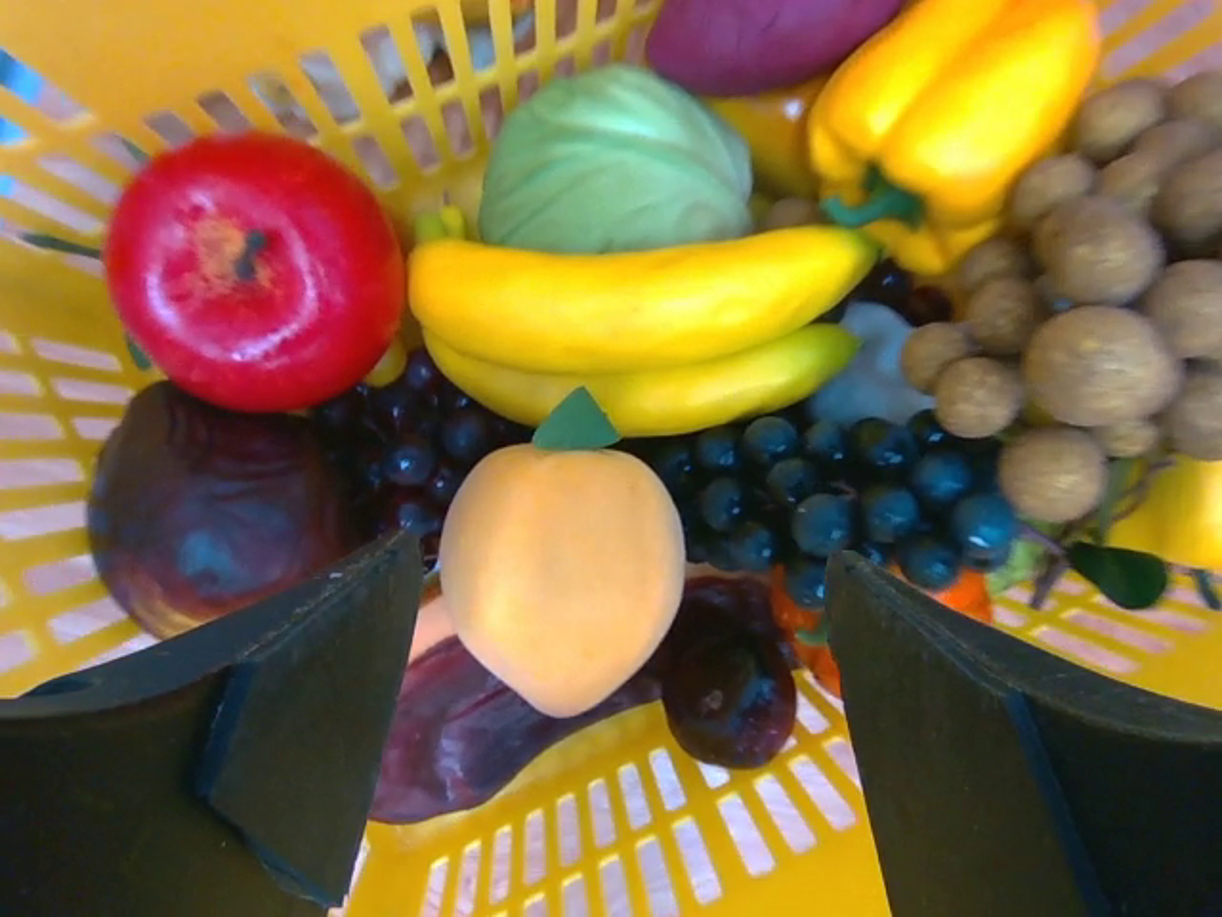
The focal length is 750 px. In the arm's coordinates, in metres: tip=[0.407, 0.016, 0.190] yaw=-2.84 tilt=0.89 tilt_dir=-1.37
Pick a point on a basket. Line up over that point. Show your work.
Basket: pixel (613, 826)
Going straight down, the gripper lands at: (593, 531)
Error right in the image ≈ 0.016 m
Error up in the image ≈ -0.115 m
Image right, in the arm's axes = (cos(yaw), sin(yaw)) = (cos(-2.84), sin(-2.84)) = (-0.955, -0.297)
Image up, in the arm's axes = (-sin(yaw), cos(yaw)) = (0.297, -0.955)
Move = error right × image right + error up × image up = 0.016 × (-0.955, -0.297) + (-0.115) × (0.297, -0.955) = (-0.049, 0.105) m
New position = tip + move = (0.407, 0.016) + (-0.049, 0.105) = (0.358, 0.121) m
Length of the move = √((-0.049)² + 0.105²) = 0.116 m
Lined up before moving (within 0.02 m)? 0.116 ≥ 0.02, so no
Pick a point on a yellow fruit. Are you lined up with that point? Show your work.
Yellow fruit: pixel (680, 400)
Going straight down, the gripper lands at: (593, 531)
Error right in the image ≈ 0.030 m
Error up in the image ≈ 0.041 m
Image right, in the arm's axes = (cos(yaw), sin(yaw)) = (cos(-2.84), sin(-2.84)) = (-0.955, -0.297)
Image up, in the arm's axes = (-sin(yaw), cos(yaw)) = (0.297, -0.955)
Move = error right × image right + error up × image up = 0.030 × (-0.955, -0.297) + 0.041 × (0.297, -0.955) = (-0.016, -0.048) m
New position = tip + move = (0.407, 0.016) + (-0.016, -0.048) = (0.391, -0.032) m
Length of the move = √((-0.016)² + (-0.048)²) = 0.051 m
Lined up (within 0.02 m)? 0.051 ≥ 0.02, so no
